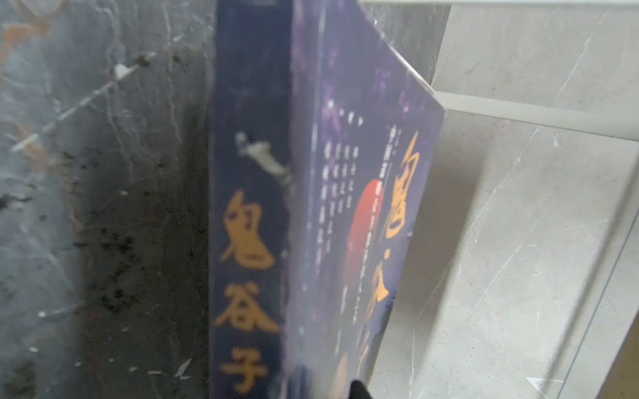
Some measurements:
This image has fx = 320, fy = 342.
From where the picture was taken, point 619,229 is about 0.35 m away.
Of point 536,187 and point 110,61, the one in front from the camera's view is point 110,61.
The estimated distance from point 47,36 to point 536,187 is 0.43 m.
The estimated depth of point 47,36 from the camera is 0.08 m.
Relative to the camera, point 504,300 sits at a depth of 0.40 m.
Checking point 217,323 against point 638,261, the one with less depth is point 217,323.
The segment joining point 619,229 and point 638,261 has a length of 0.03 m.
